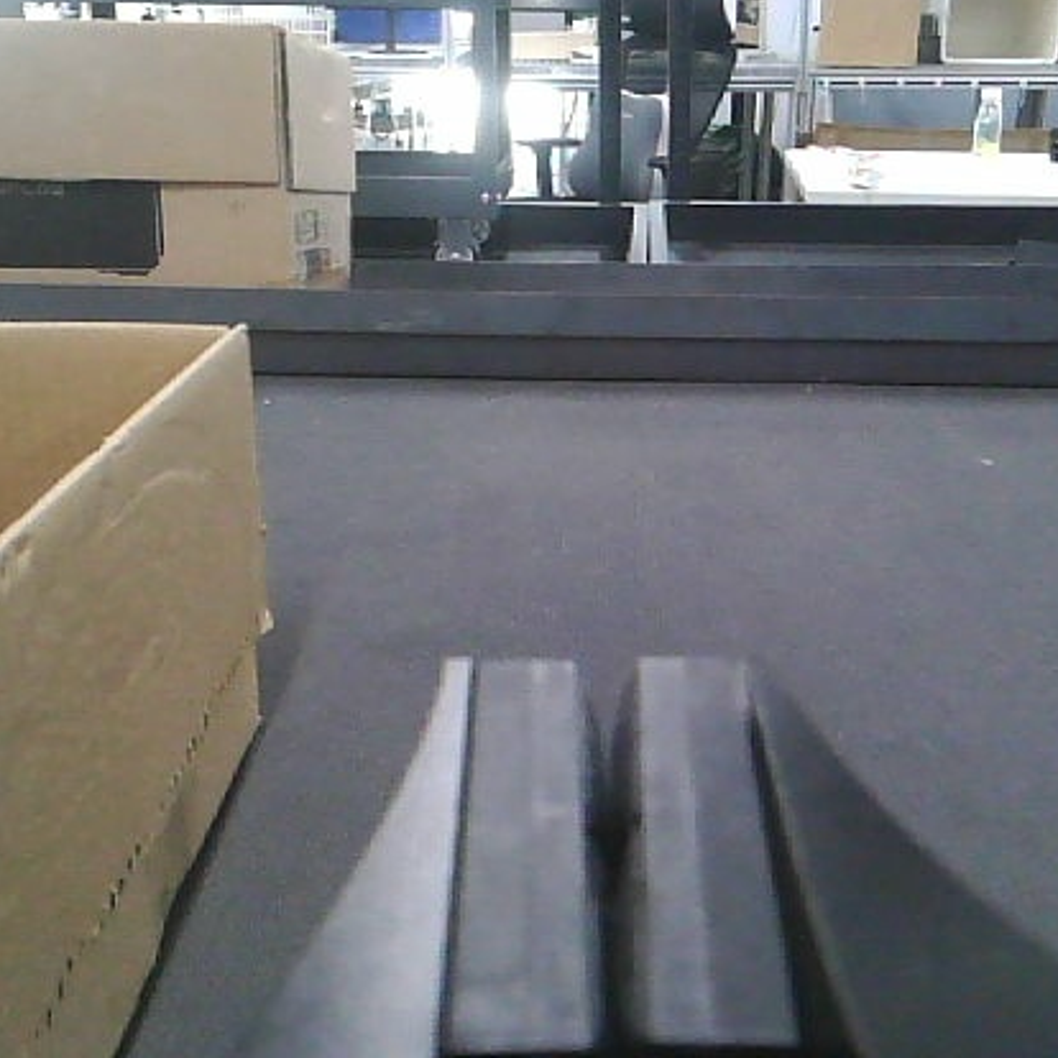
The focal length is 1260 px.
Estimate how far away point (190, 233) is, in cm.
107.5
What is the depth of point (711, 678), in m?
0.106
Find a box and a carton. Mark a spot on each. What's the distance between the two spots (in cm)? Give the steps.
Box: pixel (57, 152), depth ≈ 104.6 cm
Carton: pixel (57, 573), depth ≈ 35.5 cm
Difference in the image plane ≈ 38.6 cm
Depth difference = 104.6 − 35.5 = 69.1 cm
Straight-line distance = √(difference in the image plane² + depth difference²) = √(38.6² + 69.1²) = 79.2 cm
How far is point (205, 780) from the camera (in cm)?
51.1
